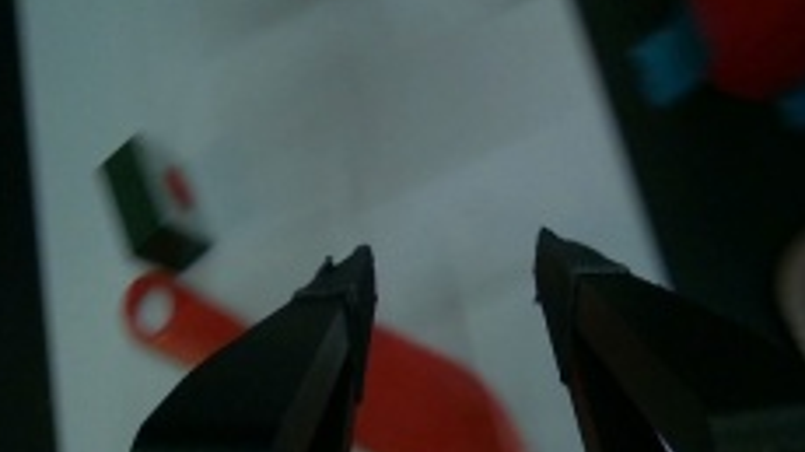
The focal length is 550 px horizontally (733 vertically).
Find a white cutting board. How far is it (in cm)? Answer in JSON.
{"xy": [341, 22], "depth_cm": 26.3}
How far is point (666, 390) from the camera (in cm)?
8.2
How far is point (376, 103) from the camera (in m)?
0.253
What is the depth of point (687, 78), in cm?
23.4
